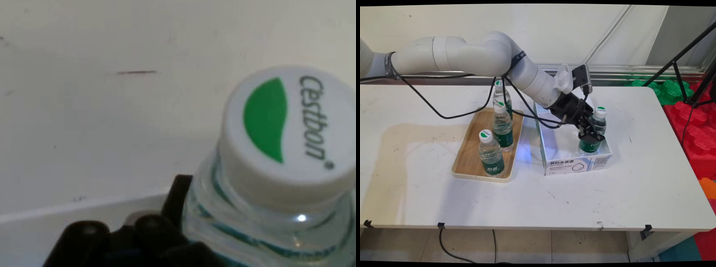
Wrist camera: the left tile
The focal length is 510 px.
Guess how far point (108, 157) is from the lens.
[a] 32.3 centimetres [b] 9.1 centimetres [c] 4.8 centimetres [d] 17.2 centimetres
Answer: a
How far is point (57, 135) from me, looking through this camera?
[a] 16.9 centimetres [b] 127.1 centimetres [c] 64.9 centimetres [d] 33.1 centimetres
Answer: d
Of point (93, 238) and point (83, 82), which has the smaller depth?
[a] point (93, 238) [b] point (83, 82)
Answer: a
